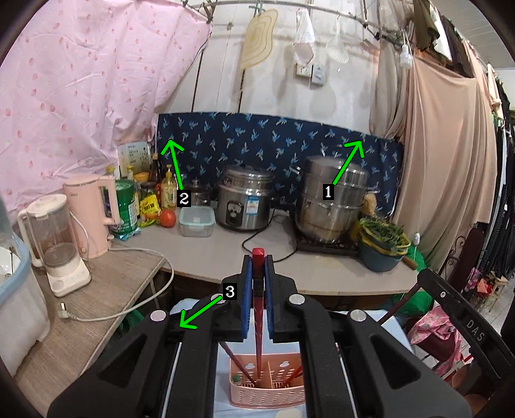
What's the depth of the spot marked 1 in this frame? The distance from the camera to the spot marked 1 comes out to 951 millimeters.
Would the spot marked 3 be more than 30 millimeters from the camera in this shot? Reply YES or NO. YES
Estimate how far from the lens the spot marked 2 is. In camera coordinates, the spot marked 2 has a depth of 1023 millimeters.
